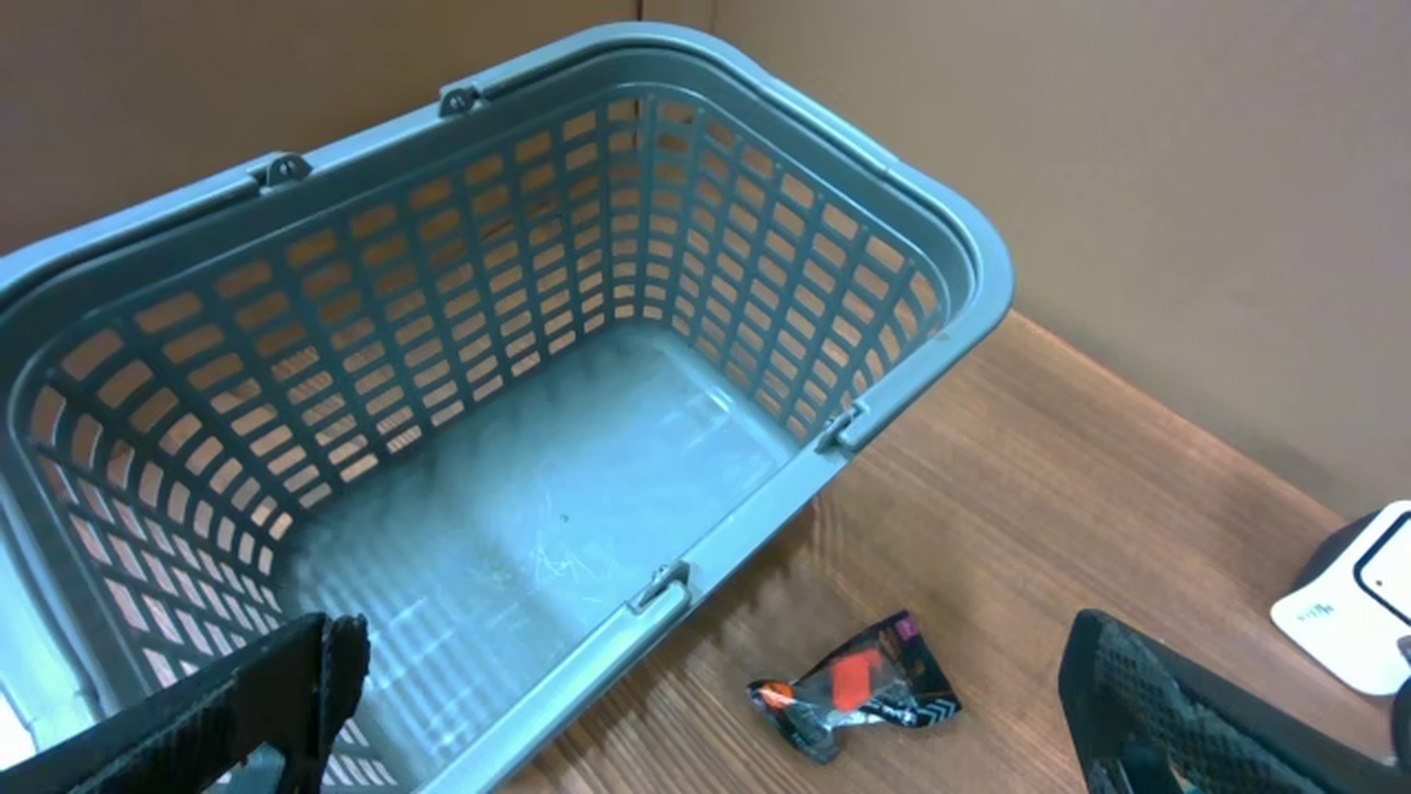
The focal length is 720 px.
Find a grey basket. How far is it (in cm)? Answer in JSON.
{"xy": [609, 276], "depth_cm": 58.0}
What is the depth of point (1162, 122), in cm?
56.7
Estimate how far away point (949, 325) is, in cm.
33.2
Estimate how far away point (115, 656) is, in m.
0.238
